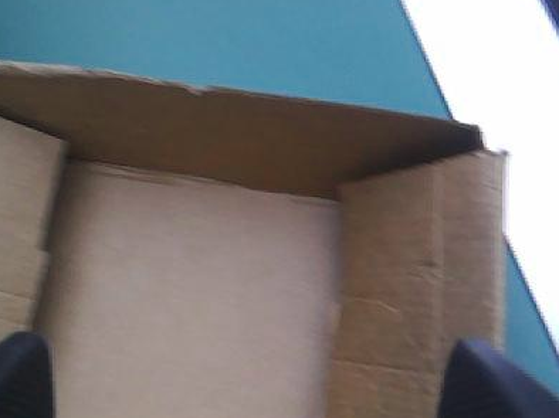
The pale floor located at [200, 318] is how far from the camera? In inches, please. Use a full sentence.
The z-distance from the camera to the pale floor located at [200, 318] is 14.3 in.
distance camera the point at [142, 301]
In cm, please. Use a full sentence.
Relative to the camera, the point at [142, 301] sits at a depth of 36.8 cm.
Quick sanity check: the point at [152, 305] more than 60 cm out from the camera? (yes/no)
No
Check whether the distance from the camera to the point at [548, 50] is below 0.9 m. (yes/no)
Yes
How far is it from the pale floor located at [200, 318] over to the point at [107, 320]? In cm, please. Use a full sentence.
Measured point to point, the pale floor located at [200, 318] and the point at [107, 320] are 5.1 cm apart.
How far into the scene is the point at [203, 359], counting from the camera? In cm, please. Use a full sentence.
The depth of the point at [203, 359] is 35.6 cm.
